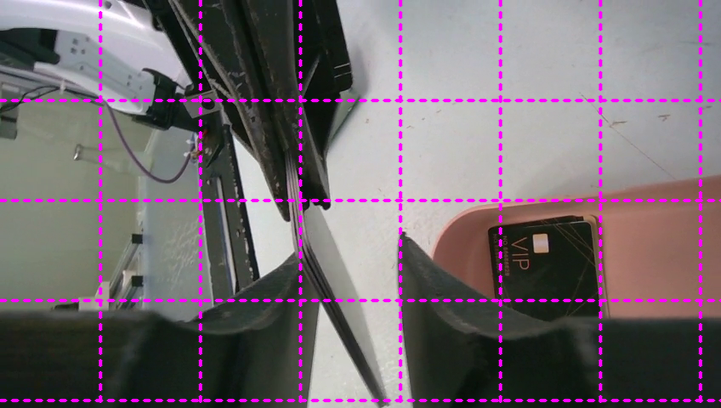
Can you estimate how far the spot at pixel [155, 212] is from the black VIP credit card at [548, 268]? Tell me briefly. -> Best guess: 923 mm.
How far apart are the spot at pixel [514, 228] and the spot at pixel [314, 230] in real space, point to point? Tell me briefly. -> Roughly 227 mm in a straight line.
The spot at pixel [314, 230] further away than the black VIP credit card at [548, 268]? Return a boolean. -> true
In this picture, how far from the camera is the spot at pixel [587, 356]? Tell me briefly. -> Roughly 31 mm from the viewpoint.
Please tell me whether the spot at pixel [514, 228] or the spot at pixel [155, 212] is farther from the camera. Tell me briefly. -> The more distant is the spot at pixel [155, 212].
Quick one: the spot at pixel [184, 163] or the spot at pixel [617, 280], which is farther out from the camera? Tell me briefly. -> the spot at pixel [184, 163]
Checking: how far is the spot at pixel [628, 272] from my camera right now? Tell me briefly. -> Somewhere near 185 mm.
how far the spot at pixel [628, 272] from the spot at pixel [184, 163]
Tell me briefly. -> About 750 mm.
